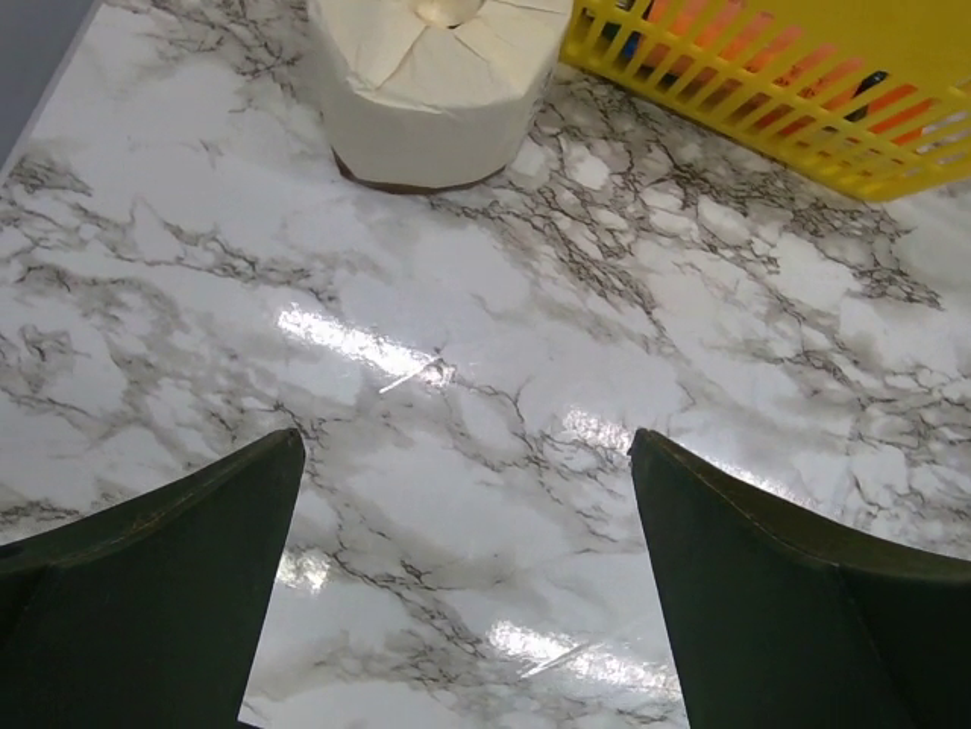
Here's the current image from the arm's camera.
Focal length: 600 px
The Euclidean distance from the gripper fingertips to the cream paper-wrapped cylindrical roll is 16.2 centimeters.
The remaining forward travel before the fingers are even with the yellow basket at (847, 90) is 21.7 centimeters.
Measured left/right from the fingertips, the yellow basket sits 18.7 centimeters right.
